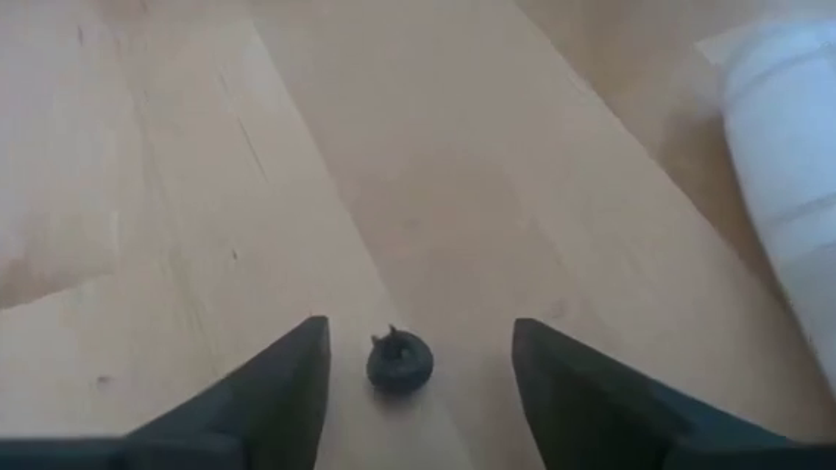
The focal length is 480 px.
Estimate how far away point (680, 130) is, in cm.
15.1
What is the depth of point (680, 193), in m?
0.140
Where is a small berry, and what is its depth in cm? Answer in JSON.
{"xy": [398, 361], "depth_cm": 11.3}
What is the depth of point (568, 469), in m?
0.090
